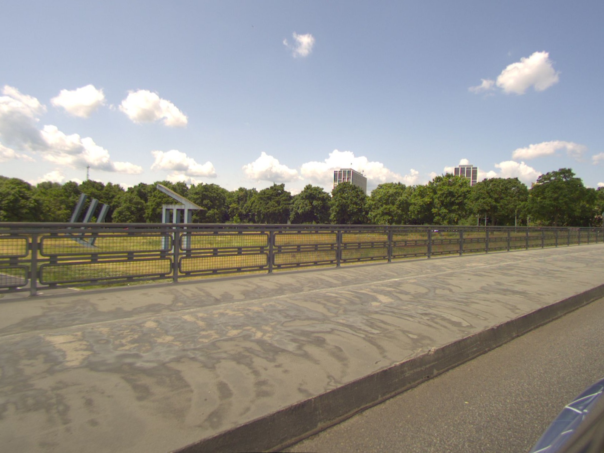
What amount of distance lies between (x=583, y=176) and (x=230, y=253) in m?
69.9

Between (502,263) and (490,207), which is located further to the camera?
(490,207)

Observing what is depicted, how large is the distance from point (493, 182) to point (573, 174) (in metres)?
12.5

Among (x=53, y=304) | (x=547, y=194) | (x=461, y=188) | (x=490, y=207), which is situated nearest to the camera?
(x=53, y=304)

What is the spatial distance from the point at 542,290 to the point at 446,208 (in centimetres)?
7379

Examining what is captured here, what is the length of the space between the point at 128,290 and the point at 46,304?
706 cm

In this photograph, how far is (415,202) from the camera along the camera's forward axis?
3168 inches

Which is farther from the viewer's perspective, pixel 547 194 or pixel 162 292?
pixel 547 194

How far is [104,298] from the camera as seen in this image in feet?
114

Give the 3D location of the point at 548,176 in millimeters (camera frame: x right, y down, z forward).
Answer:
(38521, -7639, 61603)

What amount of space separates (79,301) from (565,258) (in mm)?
35427

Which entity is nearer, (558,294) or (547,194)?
(558,294)

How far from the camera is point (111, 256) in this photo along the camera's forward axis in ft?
19.4

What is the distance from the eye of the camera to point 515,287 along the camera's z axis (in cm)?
772

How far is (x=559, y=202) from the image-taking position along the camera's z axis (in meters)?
58.8

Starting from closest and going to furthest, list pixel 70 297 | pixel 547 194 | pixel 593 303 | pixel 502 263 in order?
1. pixel 593 303
2. pixel 502 263
3. pixel 70 297
4. pixel 547 194

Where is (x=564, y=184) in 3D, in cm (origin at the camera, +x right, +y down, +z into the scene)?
(4172, -655, 6276)

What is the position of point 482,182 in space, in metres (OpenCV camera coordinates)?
(34.00, -8.04, 73.53)

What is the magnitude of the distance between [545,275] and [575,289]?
1.96 meters

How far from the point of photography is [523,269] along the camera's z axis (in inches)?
409

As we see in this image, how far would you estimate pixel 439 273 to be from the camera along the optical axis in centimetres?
928

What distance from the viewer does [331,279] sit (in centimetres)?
761

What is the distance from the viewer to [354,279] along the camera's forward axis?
7876 mm
